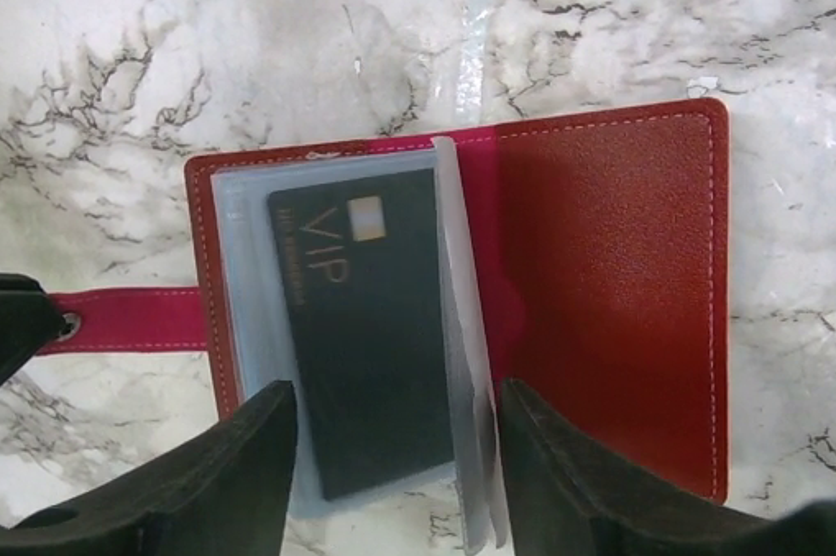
Question: Say right or left: where is the red leather card holder located at (x=598, y=209) relative to the gripper jaws in the photo?
Answer: Right

Question: The grey VIP credit card: which way does the red leather card holder located at (x=598, y=209) have to move to get there, right or left?
Answer: Left

